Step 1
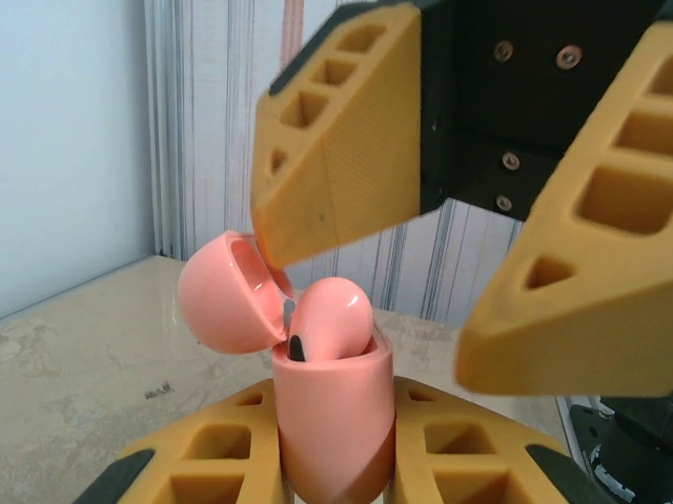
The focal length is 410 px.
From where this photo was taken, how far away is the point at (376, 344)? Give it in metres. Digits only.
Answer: 0.071
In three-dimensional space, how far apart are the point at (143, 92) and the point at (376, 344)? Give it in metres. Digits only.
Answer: 0.892
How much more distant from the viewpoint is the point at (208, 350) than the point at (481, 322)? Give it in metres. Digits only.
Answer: 0.476
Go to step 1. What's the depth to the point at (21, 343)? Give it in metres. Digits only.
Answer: 0.504
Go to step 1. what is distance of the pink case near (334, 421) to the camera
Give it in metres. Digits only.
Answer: 0.065
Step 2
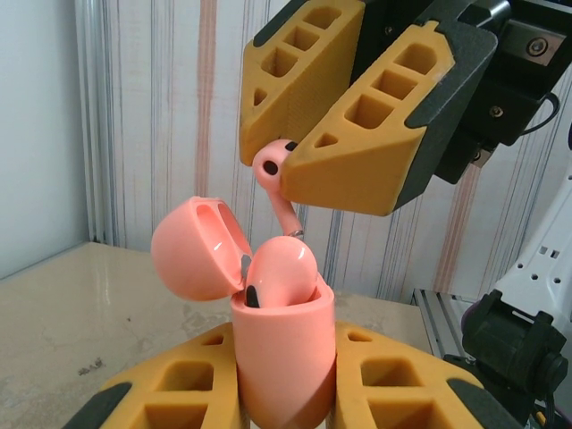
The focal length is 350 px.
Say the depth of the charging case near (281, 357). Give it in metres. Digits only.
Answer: 0.064
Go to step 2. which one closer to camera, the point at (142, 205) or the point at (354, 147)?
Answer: point at (354, 147)
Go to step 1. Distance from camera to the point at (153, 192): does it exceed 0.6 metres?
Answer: Yes
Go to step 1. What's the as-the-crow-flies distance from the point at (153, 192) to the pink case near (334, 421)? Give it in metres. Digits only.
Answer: 0.869
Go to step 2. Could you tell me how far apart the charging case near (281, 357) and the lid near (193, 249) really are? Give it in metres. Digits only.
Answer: 0.028
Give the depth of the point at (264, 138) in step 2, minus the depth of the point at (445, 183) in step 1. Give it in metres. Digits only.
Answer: -0.028
